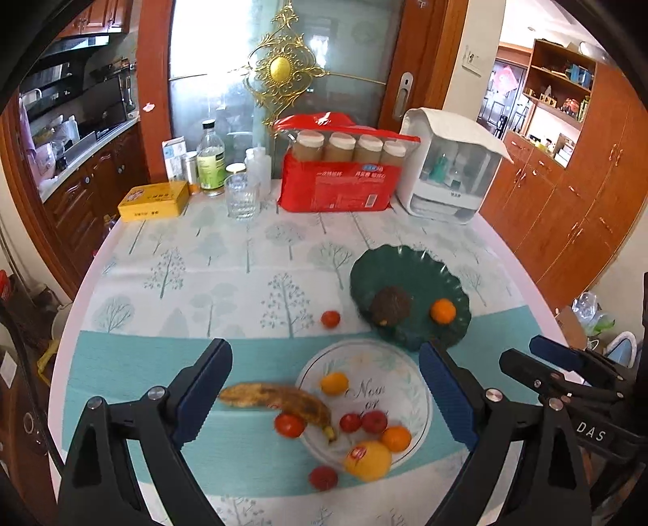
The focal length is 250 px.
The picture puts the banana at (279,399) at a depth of 267 millimetres.
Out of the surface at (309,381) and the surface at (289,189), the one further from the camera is the surface at (289,189).
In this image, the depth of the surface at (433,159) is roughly 521 millimetres.
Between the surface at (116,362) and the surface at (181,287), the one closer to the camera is the surface at (116,362).
